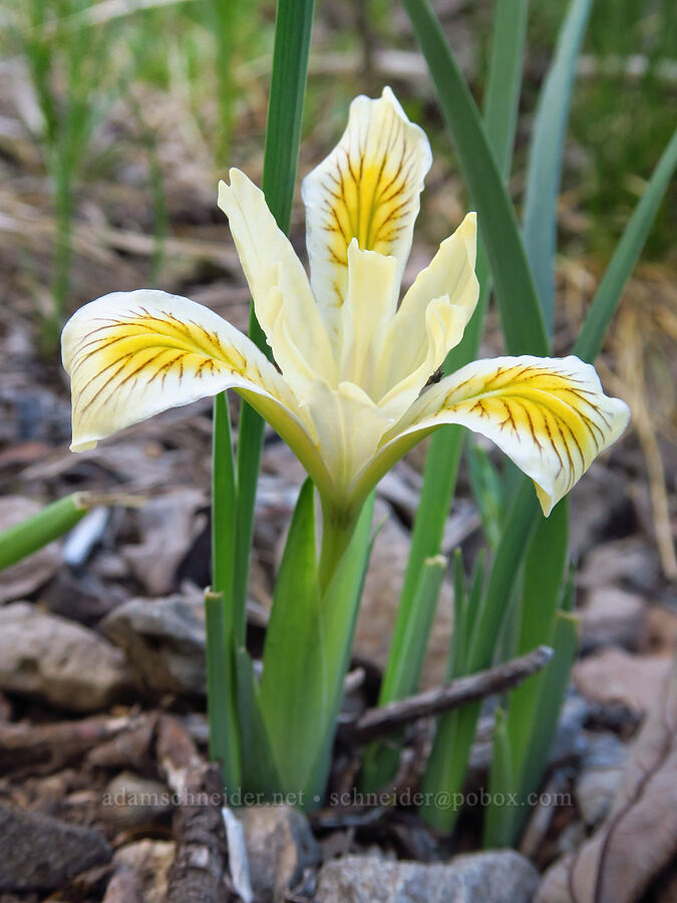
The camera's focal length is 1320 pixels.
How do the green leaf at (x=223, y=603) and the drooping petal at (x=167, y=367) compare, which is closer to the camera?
drooping petal

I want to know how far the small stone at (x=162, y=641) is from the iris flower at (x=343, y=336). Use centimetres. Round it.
7

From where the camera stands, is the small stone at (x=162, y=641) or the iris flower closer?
iris flower

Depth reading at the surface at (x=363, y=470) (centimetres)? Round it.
17

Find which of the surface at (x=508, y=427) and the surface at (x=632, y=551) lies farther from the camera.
surface at (x=632, y=551)

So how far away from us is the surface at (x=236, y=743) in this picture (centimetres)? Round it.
20

